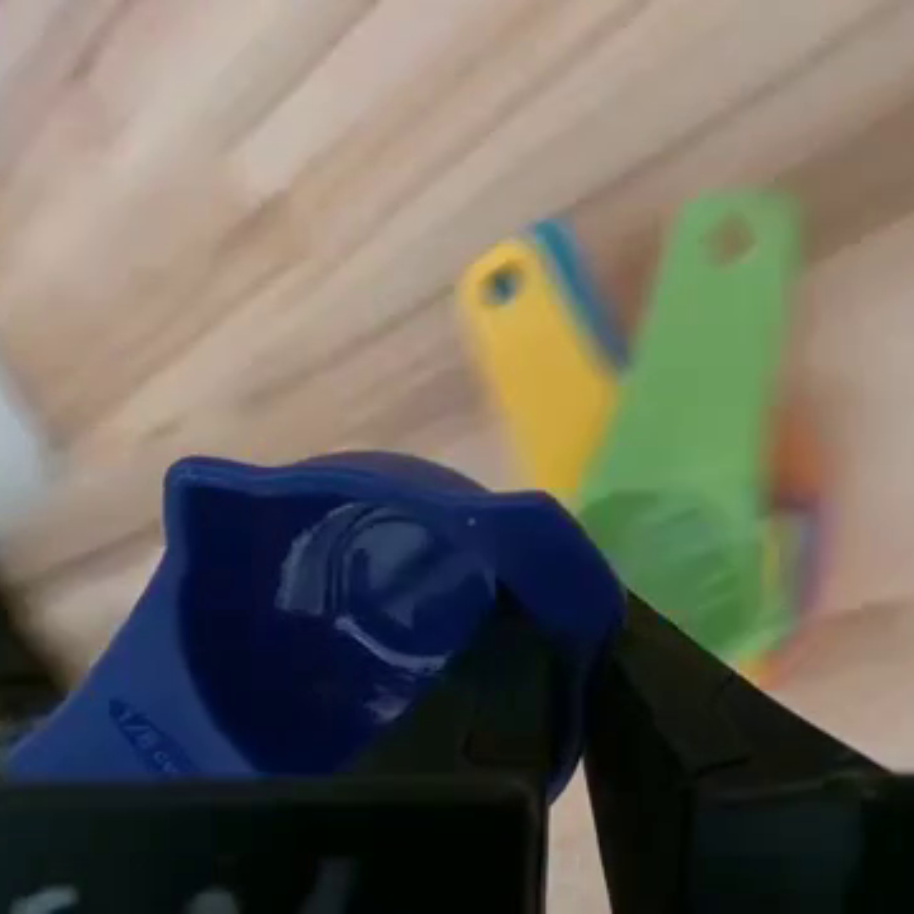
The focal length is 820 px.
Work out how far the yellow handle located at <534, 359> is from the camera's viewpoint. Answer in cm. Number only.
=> 22.6
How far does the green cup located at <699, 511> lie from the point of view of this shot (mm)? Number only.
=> 211
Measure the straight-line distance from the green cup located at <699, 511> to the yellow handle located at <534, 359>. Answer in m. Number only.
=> 0.060
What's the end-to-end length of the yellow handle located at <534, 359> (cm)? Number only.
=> 6.5
